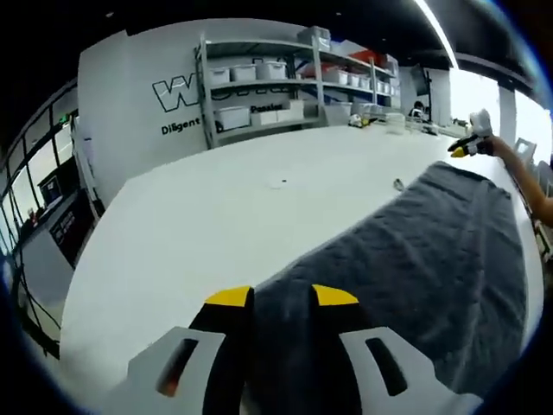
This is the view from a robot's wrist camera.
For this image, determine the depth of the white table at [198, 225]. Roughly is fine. approx. 27 cm
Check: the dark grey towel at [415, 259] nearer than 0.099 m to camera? no
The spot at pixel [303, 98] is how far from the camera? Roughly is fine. approx. 270 cm
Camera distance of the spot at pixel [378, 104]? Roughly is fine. approx. 372 cm
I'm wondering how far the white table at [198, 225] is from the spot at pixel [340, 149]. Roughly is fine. approx. 50 cm
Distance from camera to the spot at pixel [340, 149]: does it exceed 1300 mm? no
